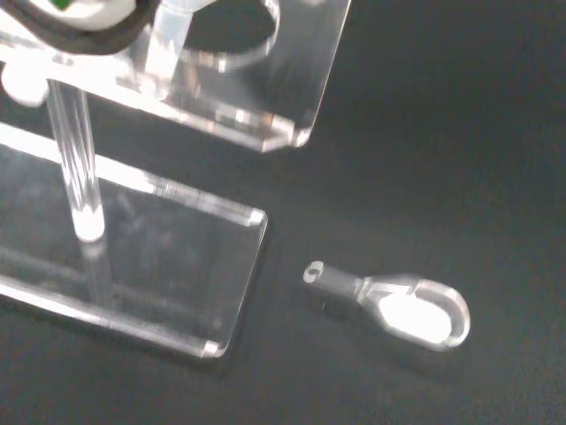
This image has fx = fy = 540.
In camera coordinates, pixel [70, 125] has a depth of 9.5 inches.
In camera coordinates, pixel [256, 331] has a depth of 12.6 inches.
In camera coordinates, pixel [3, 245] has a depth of 12.3 inches.
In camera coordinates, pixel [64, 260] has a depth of 12.4 inches.
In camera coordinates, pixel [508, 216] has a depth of 16.1 inches.
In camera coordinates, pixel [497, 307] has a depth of 14.4 inches.
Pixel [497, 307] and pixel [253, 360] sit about 6.7 inches from each other.
